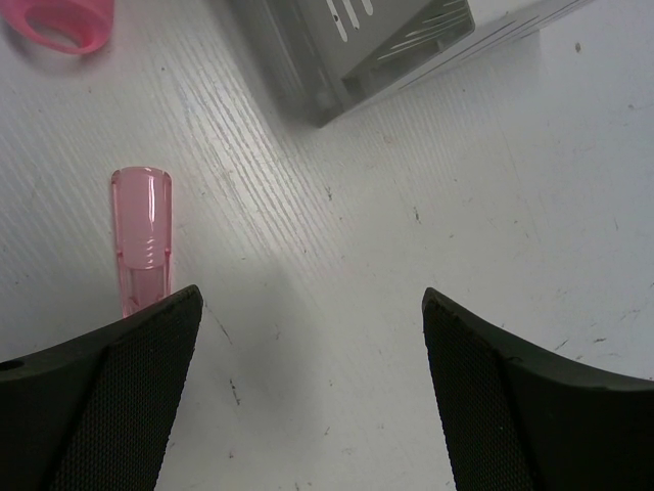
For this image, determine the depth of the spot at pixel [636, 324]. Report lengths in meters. The spot at pixel [636, 324] sits about 0.347m away.
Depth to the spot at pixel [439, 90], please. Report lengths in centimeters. Approximately 25.9cm.
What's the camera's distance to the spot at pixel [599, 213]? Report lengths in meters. Roughly 0.320m from the viewpoint.
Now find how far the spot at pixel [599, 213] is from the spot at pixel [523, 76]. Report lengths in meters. They're about 0.129m apart.
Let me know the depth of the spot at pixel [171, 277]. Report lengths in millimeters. I'd say 209mm.
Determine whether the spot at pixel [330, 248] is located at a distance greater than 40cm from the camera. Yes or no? no
